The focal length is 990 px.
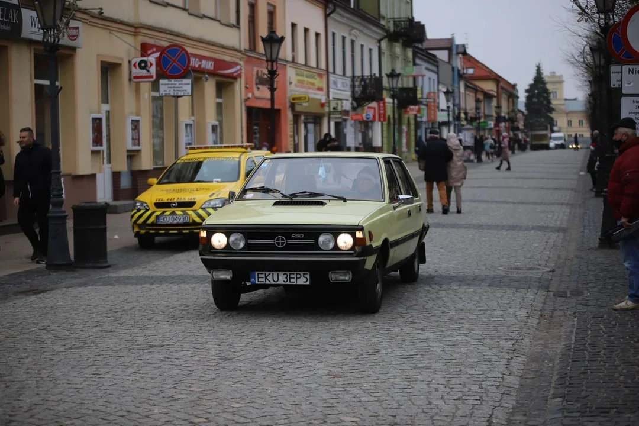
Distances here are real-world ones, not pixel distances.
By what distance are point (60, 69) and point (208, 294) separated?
13.4 metres

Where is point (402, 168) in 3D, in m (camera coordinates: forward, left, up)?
(11.61, -0.97, 0.52)

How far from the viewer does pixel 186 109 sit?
1156 inches

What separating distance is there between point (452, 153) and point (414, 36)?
45.6m

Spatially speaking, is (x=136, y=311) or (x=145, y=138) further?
(x=145, y=138)

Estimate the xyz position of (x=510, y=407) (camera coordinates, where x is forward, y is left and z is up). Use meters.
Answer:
(6.05, -1.17, -1.19)

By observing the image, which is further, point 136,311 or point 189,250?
point 189,250

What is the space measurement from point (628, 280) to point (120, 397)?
508cm

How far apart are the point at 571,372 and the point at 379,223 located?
3.02 meters

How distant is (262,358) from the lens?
7.46 m

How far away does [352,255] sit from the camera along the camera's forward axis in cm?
884

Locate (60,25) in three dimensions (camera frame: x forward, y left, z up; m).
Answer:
(13.41, 3.51, 2.54)

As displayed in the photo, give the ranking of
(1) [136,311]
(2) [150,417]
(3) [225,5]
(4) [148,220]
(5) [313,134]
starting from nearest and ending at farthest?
(2) [150,417]
(1) [136,311]
(4) [148,220]
(3) [225,5]
(5) [313,134]

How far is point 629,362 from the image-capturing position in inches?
273

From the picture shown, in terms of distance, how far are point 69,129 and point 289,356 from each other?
16580mm

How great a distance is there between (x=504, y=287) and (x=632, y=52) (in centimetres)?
314

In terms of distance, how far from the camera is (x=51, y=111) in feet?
44.1

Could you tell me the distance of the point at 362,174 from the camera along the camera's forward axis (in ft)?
33.5

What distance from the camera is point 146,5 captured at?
87.0ft

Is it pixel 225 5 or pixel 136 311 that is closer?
pixel 136 311

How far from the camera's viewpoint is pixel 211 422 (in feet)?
18.5

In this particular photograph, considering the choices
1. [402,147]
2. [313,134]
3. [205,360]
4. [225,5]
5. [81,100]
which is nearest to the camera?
[205,360]

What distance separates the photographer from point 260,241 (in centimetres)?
903
